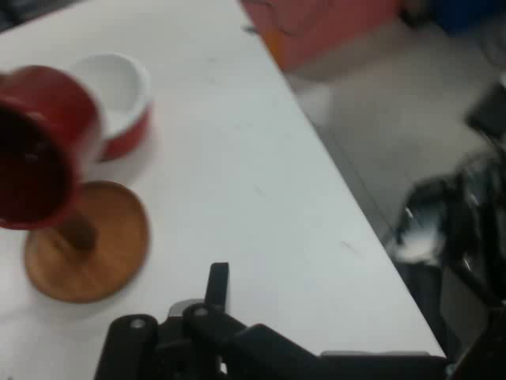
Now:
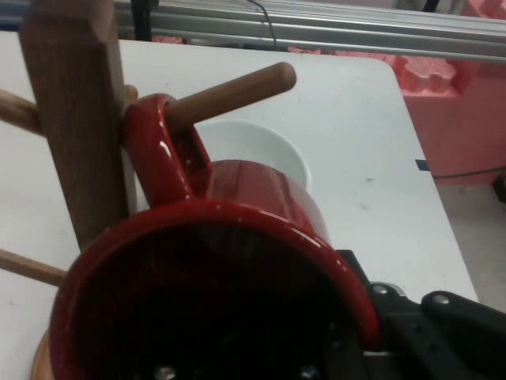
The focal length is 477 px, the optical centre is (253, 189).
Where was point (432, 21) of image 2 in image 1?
out of view
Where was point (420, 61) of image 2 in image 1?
out of view
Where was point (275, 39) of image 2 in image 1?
out of view
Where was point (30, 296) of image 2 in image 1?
[0, 237]
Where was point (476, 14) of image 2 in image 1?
out of view
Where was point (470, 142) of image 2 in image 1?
out of view
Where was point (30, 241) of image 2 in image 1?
out of view
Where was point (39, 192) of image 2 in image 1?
out of view
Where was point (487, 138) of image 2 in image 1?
out of view
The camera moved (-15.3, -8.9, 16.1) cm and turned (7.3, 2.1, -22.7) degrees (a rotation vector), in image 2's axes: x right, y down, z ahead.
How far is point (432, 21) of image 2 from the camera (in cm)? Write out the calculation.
Same point in image 1: out of view, so can't triangulate
Depth by eye: about 91.6 cm
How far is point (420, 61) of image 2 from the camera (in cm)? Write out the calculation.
Same point in image 1: out of view, so can't triangulate
Depth by eye: about 110.1 cm
